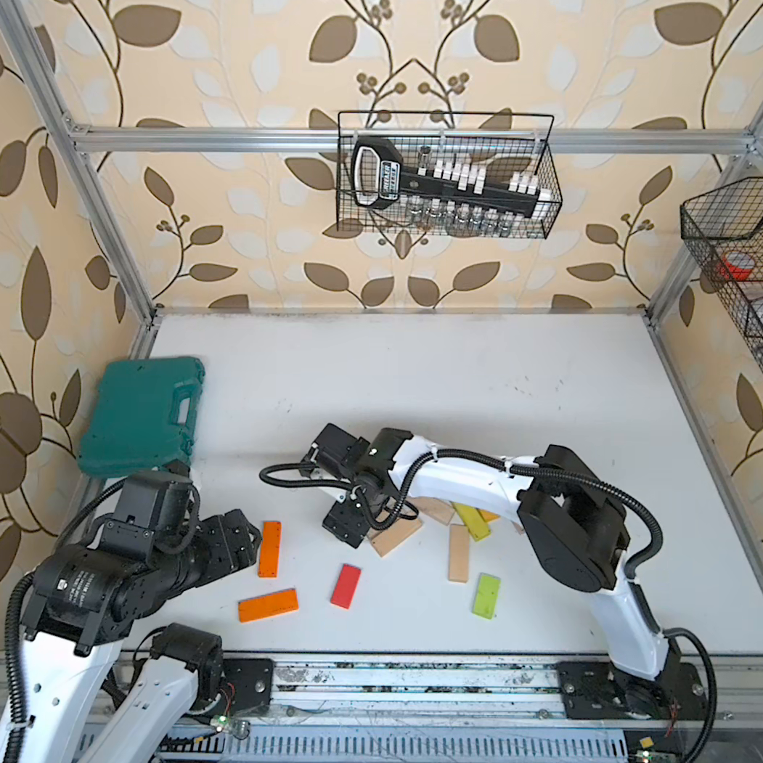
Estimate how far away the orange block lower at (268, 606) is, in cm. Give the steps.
True size ≈ 9.2 cm
Edges: (238, 613), (298, 599)
Size in the image = √((298 − 238)² + (613 − 599)²) = 62 px
Focal length ≈ 530 px
Depth = focal length × true size / size in the image = 530 × 9.2 / 62 = 78.6 cm
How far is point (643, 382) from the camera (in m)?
1.10
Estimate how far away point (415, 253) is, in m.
1.14
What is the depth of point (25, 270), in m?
0.85
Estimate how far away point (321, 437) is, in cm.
73.6
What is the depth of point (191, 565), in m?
0.56
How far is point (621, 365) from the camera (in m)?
1.14
